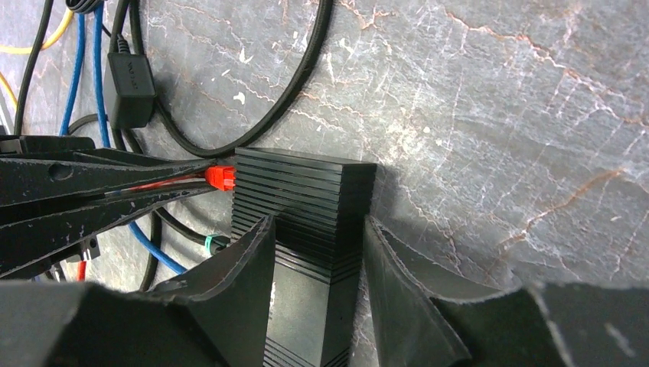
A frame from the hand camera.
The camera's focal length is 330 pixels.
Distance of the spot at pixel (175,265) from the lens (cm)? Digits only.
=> 23.6
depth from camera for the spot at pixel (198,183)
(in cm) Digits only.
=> 20.0
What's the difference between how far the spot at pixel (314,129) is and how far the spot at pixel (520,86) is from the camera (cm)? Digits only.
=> 5.4
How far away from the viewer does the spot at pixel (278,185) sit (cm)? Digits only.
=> 15.2
